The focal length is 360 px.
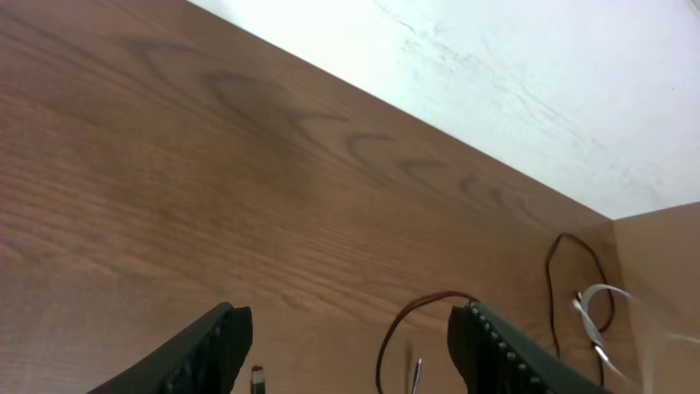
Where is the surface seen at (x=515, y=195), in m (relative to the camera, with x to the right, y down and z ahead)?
(0.330, -0.004, 0.717)

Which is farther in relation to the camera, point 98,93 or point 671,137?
point 671,137

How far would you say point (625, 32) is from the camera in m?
0.436

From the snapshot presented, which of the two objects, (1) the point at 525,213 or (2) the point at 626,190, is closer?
(1) the point at 525,213

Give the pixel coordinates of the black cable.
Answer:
[427, 301]

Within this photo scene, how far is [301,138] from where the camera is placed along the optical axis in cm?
49.1

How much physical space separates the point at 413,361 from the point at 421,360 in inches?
0.52

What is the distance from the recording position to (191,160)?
1.329 feet

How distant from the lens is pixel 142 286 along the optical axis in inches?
13.64

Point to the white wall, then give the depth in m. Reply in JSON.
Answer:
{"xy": [525, 77], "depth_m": 0.515}

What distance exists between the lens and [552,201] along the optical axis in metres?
0.786

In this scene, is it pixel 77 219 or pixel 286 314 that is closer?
pixel 77 219

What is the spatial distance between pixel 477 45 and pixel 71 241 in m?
0.516

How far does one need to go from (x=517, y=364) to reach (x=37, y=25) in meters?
0.508

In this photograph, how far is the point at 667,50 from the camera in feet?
1.490

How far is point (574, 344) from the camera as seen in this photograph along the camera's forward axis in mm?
680

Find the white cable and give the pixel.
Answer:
[588, 319]

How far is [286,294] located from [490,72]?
0.419 m

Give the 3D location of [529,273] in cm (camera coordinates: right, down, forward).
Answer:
(33.6, 14.3, 67.1)

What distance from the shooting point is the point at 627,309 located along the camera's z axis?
82.3cm
